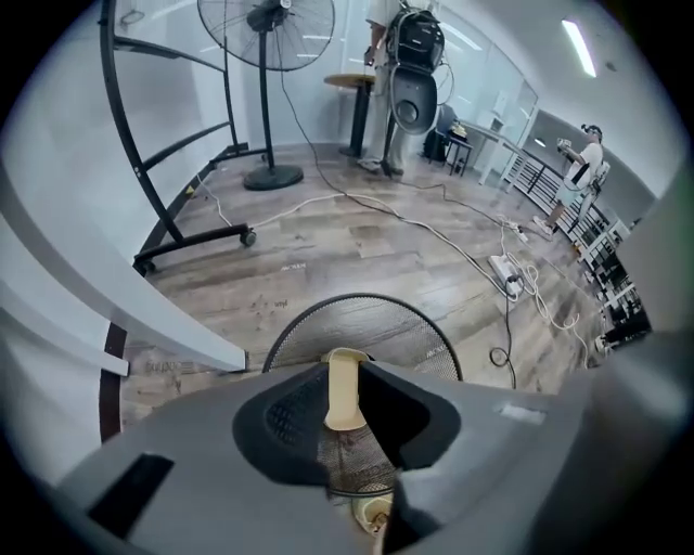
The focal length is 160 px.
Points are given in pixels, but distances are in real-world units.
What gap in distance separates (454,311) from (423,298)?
0.13 m

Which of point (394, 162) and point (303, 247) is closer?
point (303, 247)

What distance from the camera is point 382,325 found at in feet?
1.52

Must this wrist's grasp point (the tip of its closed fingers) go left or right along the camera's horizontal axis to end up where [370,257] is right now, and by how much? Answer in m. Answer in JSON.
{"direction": "right", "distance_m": 0.076}

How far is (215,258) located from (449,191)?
1.74m

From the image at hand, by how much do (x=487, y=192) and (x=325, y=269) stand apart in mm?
2406

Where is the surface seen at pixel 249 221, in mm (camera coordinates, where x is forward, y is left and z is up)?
(680, 462, 277)

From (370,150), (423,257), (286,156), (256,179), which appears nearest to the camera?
(423,257)

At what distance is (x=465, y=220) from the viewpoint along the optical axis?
93.7 cm

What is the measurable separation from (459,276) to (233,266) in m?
0.90

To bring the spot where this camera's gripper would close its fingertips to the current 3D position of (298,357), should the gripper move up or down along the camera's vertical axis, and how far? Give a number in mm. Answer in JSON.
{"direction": "down", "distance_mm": 143}

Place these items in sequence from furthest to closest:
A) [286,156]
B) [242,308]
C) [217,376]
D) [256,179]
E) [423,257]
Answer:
1. [286,156]
2. [256,179]
3. [423,257]
4. [242,308]
5. [217,376]

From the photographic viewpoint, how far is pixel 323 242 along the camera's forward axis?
64.2cm

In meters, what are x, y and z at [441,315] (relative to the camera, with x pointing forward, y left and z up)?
(0.506, -0.317, -0.121)

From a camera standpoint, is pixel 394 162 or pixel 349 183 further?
pixel 394 162

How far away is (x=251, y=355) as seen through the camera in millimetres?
378

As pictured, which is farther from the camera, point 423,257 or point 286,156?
point 286,156

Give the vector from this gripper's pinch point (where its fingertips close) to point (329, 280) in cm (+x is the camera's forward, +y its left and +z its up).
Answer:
(43.1, 7.2, 5.4)

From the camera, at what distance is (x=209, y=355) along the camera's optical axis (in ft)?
0.73

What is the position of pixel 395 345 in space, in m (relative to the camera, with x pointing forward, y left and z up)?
(0.433, -0.132, -0.182)

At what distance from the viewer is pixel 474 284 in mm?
607

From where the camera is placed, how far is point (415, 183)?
3.852ft

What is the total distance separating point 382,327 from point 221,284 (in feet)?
1.80

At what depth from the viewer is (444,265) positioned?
648mm

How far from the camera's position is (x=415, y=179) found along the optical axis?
4.097 ft

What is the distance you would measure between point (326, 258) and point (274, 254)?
0.20 m

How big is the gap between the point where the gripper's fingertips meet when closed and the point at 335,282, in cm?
43.4
